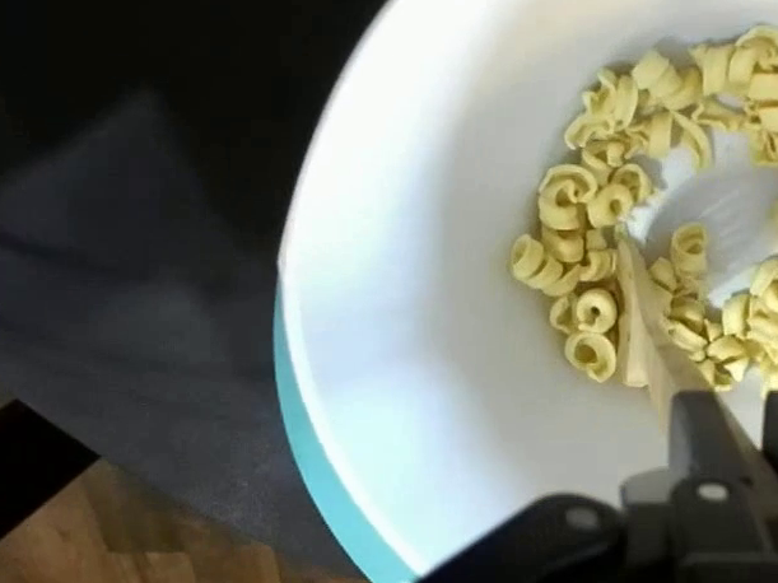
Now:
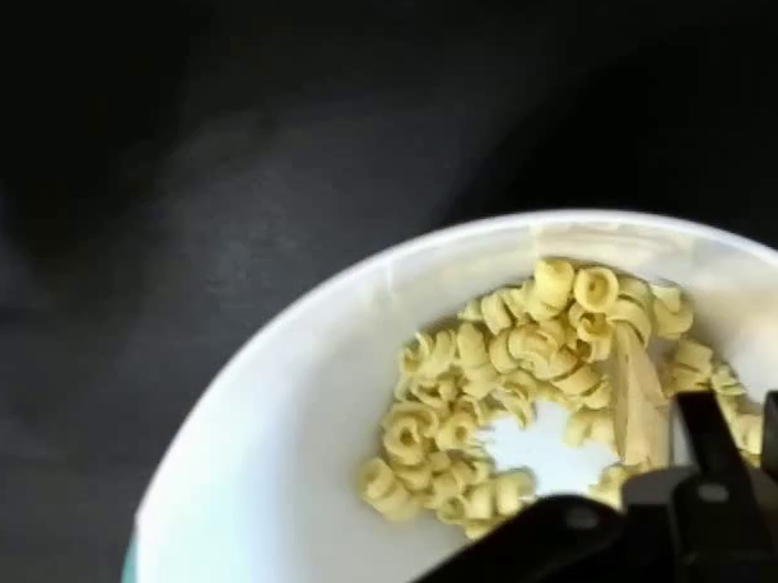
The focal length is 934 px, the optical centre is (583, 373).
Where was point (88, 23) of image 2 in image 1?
out of view
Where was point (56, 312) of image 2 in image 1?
[227, 173]
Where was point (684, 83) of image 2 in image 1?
out of view
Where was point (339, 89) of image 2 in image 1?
out of view
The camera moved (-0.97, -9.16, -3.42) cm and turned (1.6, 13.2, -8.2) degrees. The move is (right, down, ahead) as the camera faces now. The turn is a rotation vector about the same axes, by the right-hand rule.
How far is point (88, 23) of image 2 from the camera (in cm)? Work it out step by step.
Match in image 1: out of view, so can't triangulate
Depth by eye ≈ 40.7 cm
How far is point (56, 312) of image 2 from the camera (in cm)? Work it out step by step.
Match in image 1: (227, 173)
Lens distortion: small
Without the rotation = (227, 173) rotated by (-1.6, -13.2, 8.2) degrees = (-8, 107)
Disparity in y = 107 - 312 = -205 px
Pixels from centre = 107 - 373 = -266 px
Depth = (focal length · move down - pixels from centre · move ahead) / disparity = (934 · (-9.16) - (-266) · (-3.42)) / (-205) = (-8555.44 - 909.72) / (-205) = -9465.16 / (-205) = 46.2 cm
